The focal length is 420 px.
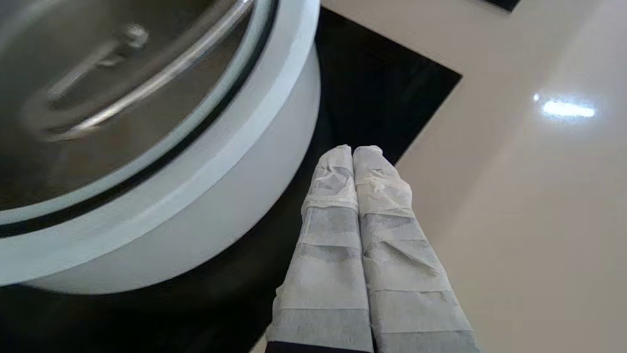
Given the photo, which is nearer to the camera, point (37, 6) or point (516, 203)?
point (516, 203)

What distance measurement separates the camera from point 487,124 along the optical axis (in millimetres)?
343

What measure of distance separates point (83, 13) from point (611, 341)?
516mm

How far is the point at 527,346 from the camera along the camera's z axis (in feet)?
0.888

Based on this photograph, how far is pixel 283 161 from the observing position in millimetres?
296

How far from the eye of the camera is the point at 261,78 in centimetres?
22.1

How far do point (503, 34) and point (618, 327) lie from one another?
0.829 feet

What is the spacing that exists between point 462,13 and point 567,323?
0.277 m

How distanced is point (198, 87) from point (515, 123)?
270 millimetres

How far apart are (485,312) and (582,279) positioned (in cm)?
7.3

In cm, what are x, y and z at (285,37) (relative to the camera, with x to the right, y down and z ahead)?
(-1.5, -7.6, 23.2)

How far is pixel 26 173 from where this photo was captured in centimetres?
34.5

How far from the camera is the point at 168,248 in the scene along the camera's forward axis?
0.848 ft

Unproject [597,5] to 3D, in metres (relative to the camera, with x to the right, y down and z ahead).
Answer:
(0.259, -0.156, 0.381)

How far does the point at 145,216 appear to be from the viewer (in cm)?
19.8

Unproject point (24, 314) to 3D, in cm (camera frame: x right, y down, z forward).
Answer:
(-21.4, 10.2, 30.8)

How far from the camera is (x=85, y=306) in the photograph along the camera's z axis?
308 mm

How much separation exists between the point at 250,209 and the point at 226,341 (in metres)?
0.093

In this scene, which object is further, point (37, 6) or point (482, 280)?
point (37, 6)

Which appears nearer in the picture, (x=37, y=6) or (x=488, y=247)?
(x=488, y=247)

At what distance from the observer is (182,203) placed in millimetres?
204
